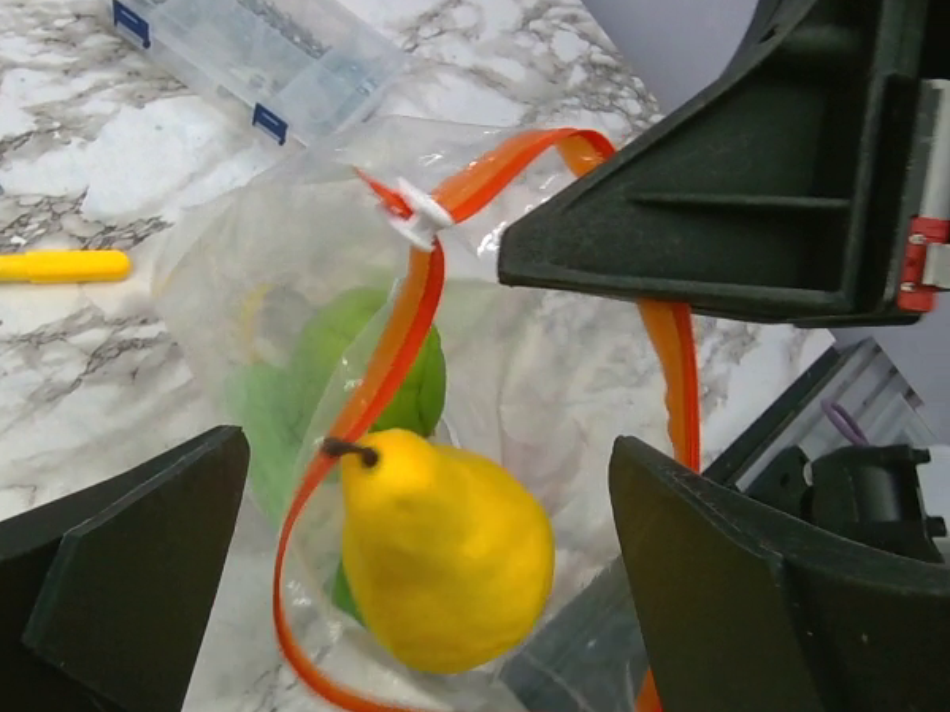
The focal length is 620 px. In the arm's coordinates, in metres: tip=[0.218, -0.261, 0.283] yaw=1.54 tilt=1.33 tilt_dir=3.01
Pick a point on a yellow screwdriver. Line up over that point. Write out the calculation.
Yellow screwdriver: pixel (40, 267)
Going straight down, the gripper lands at: (272, 578)
Error right in the picture ≈ -0.159 m
Error up in the picture ≈ 0.170 m
Picture right, in the arm's axes = (cos(yaw), sin(yaw)) = (cos(1.54), sin(1.54)) = (0.031, 1.000)
Picture up, in the arm's axes = (-sin(yaw), cos(yaw)) = (-1.000, 0.031)
Move = error right * picture right + error up * picture up = -0.159 * (0.031, 1.000) + 0.170 * (-1.000, 0.031) = (-0.175, -0.154) m
Target = tip + move = (0.218, -0.261) + (-0.175, -0.154) = (0.043, -0.415) m
Length of the move = sqrt((-0.175)^2 + (-0.154)^2) = 0.233 m
Already lined up (within 0.02 m)? 0.233 >= 0.02, so no
